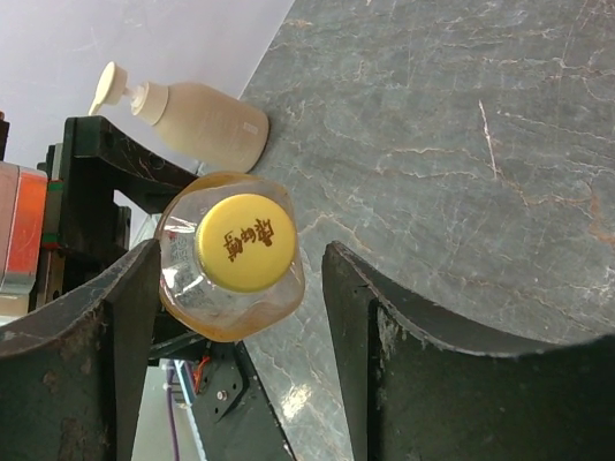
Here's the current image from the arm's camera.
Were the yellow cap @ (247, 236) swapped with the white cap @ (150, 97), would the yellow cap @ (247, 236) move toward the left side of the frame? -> yes
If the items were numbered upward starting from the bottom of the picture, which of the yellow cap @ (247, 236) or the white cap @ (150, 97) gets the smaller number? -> the yellow cap
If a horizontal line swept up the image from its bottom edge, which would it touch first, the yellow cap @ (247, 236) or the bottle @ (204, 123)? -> the yellow cap
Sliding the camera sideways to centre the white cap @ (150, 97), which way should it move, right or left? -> left
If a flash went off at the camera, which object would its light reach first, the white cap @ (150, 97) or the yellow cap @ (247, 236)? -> the yellow cap
